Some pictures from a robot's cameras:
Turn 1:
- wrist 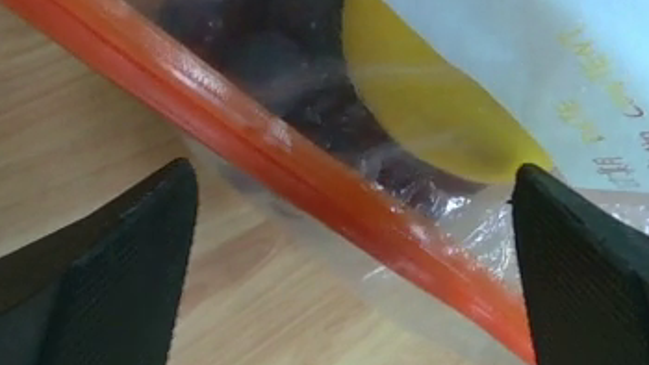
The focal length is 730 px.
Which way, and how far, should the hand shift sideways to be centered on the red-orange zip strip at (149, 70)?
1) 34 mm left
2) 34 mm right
1)
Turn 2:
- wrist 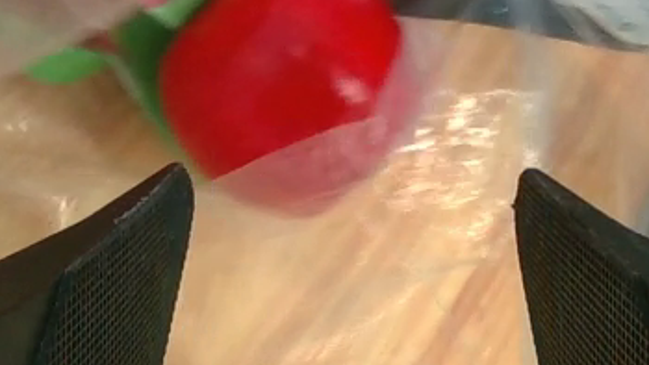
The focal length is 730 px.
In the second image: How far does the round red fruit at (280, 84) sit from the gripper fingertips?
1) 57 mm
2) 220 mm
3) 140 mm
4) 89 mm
1)
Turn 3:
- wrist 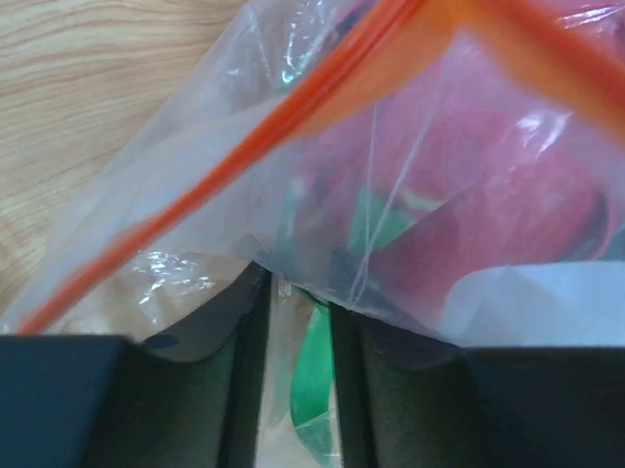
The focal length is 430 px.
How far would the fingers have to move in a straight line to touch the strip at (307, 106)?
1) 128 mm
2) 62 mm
2)
